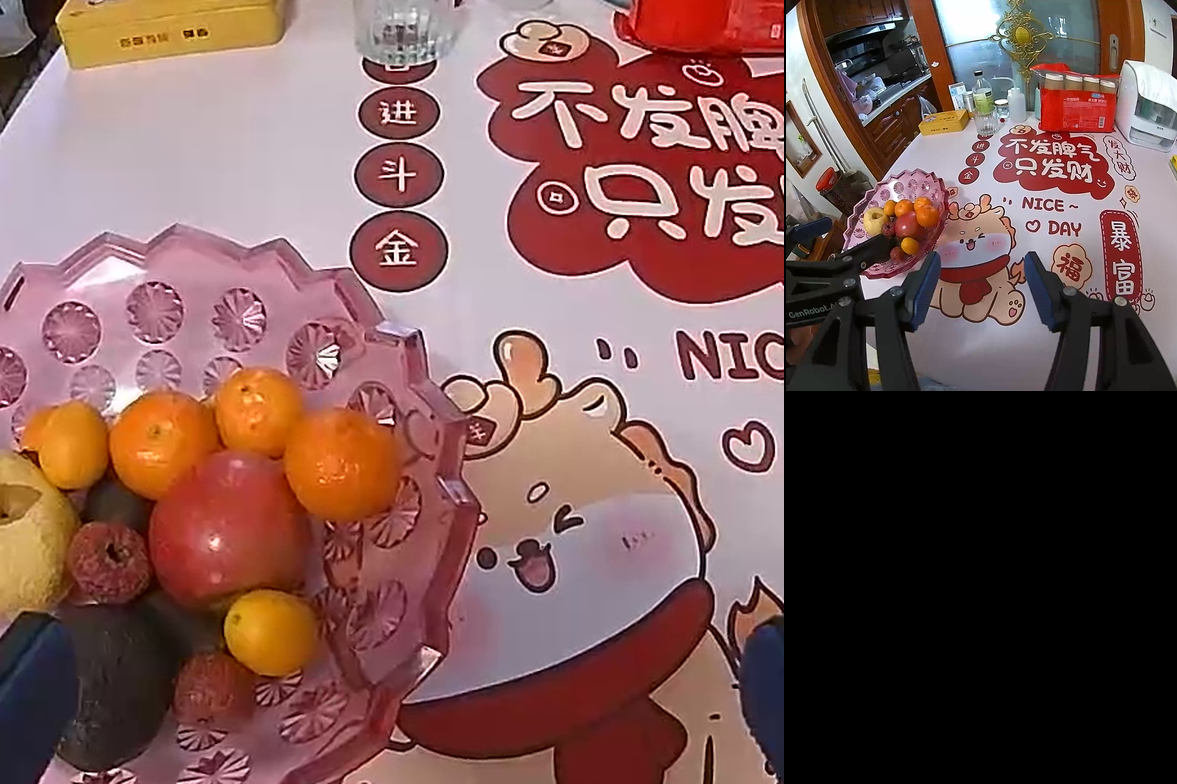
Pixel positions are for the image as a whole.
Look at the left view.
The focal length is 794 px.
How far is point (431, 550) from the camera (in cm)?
27.5
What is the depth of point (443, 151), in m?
0.50
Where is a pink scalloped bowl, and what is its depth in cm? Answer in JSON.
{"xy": [98, 350], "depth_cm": 36.5}
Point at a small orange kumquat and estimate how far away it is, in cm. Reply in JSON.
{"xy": [272, 633], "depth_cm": 27.1}
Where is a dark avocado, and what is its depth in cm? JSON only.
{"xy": [117, 691], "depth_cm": 23.3}
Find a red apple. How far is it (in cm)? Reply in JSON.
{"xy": [229, 530], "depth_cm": 27.9}
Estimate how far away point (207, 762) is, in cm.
25.5
